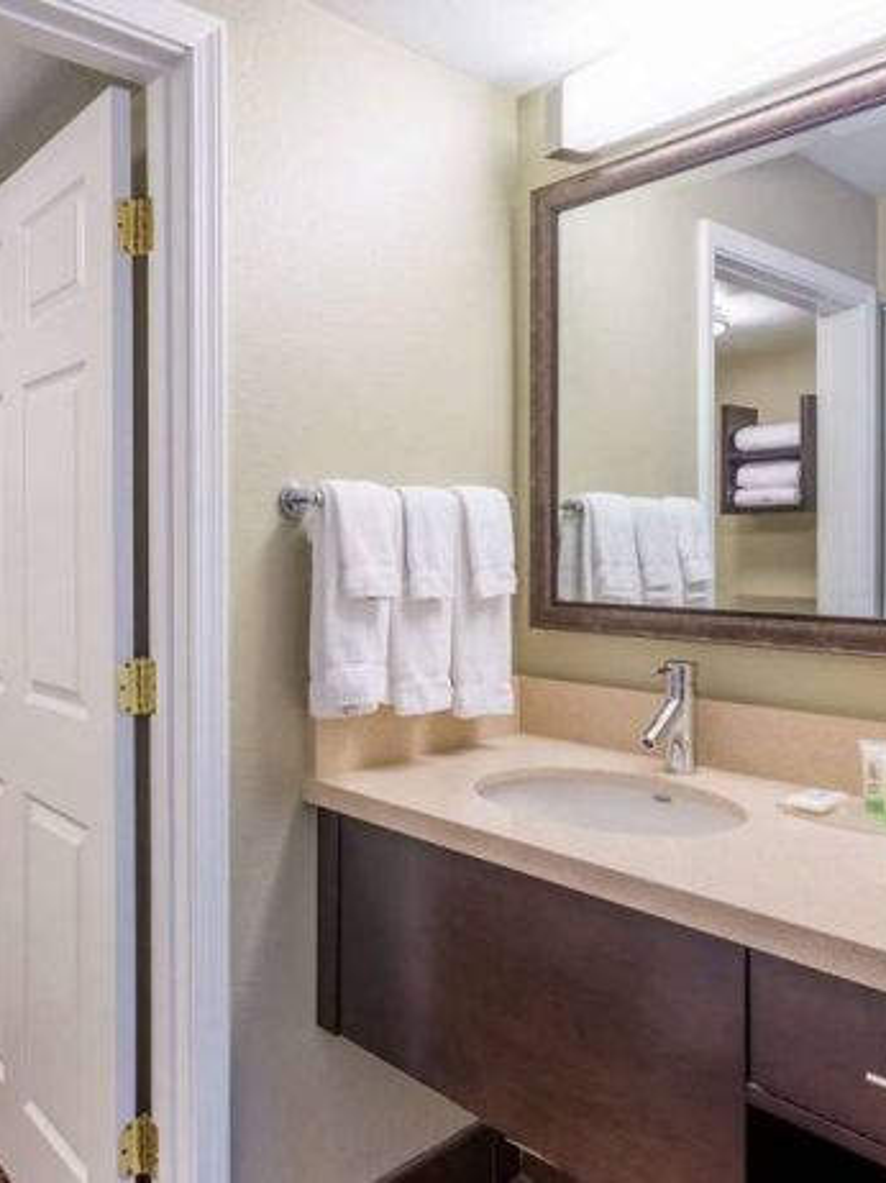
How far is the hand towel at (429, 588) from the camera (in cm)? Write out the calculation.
Endpoints: (430, 486), (420, 715)
Actual size ≈ 39.4 cm
Size in the image = √((430 − 420)² + (715 − 486)²) = 229 px
Focal length ≈ 920 px
Distance from the camera = focal length × actual size / size in the image = 920 × 39.4 / 229 = 158.3 cm
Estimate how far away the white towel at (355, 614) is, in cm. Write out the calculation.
Endpoints: (353, 479), (353, 716)
Actual size ≈ 38.1 cm
Size in the image = 716 − 479 = 237 px
Distance from the camera = focal length × actual size / size in the image = 920 × 38.1 / 237 = 147.9 cm
